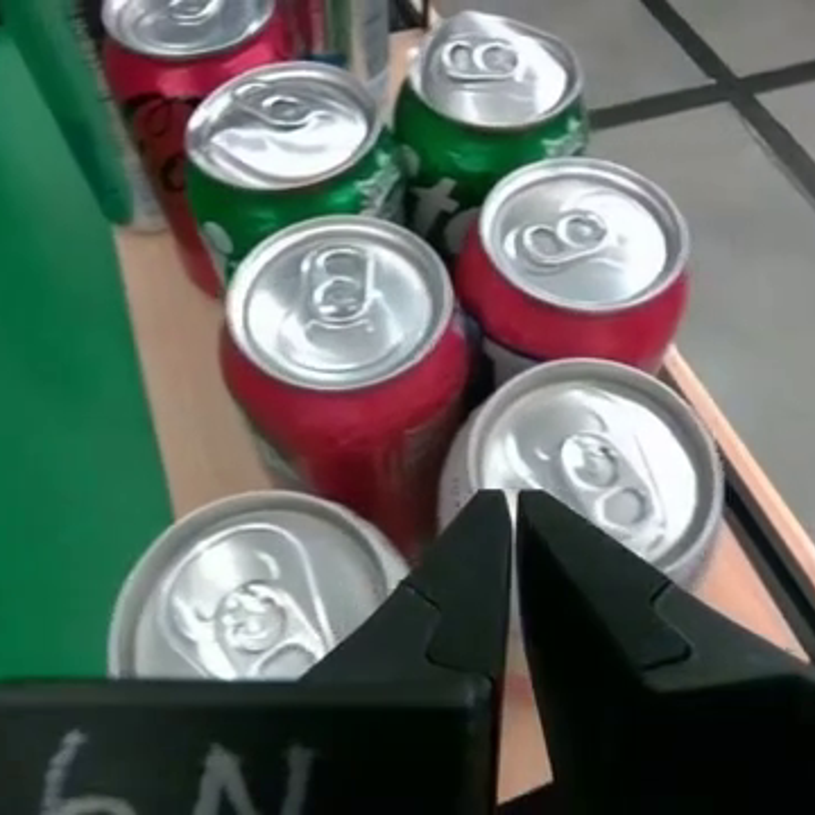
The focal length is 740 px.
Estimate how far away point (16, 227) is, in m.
0.41
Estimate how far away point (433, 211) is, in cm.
23.4
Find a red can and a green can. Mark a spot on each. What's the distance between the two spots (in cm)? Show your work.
Red can: at (184, 44), depth ≈ 23.0 cm
Green can: at (487, 109), depth ≈ 21.6 cm
Offset in the image plane ≈ 9.9 cm
Depth offset = 23.0 − 21.6 = 1.4 cm
Straight-line distance = √(offset in the image plane² + depth offset²) = √(9.9² + 1.4²) = 10.0 cm
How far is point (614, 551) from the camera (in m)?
0.08
